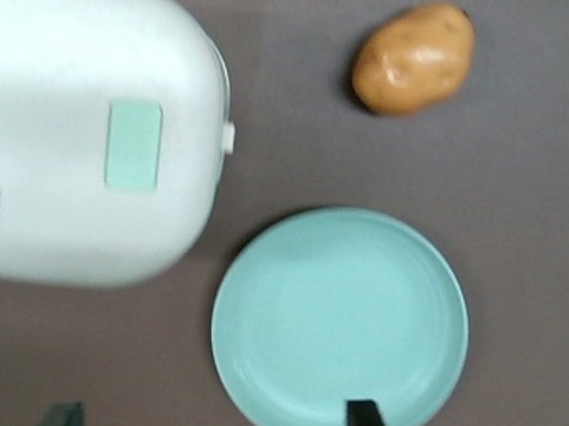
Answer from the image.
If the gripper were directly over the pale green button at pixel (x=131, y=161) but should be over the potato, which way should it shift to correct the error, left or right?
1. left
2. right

2. right

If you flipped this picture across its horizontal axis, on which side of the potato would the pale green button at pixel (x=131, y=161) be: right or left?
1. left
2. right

1. left

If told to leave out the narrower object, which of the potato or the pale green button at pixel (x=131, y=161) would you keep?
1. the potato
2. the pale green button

1. the potato

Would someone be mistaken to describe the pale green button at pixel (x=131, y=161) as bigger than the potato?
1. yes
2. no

1. yes

